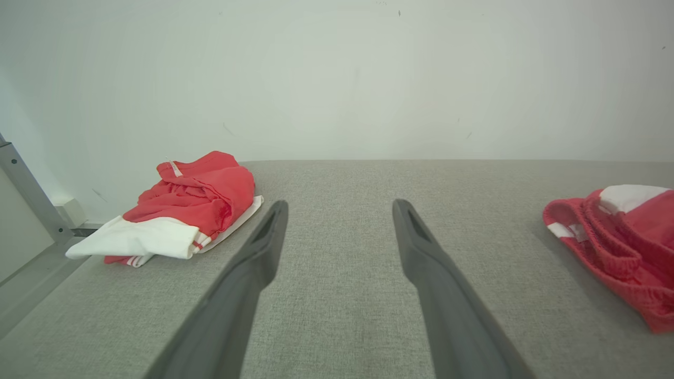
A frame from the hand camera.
Question: Is the surface at (92, 42) nearer to the camera than the surface at (459, 222), or the other way round? Reply in plain English.
Answer: Looking at the surface at (459, 222) and the surface at (92, 42), what sits nearer the lens is the surface at (459, 222).

Question: Order the surface at (225, 220) and the surface at (466, 73) by distance to the camera: which is closest? Reply in plain English.
Answer: Depth-wise, of the surface at (225, 220) and the surface at (466, 73), the nearer is the surface at (225, 220).

Question: How far does the camera sit from the surface at (543, 150)? Reply in plain English.
Answer: The depth of the surface at (543, 150) is 0.606 m.

Question: the surface at (241, 50) vs the surface at (377, 218), which is further away
Reply in plain English.
Answer: Comparing the surface at (377, 218) and the surface at (241, 50), the more distant object is the surface at (241, 50).

Question: Estimate, in the real 3D scene, the distance from the surface at (92, 42) to the surface at (459, 222). Reply in plain English.
Answer: The real-world distance between the surface at (92, 42) and the surface at (459, 222) is approximately 0.835 m.

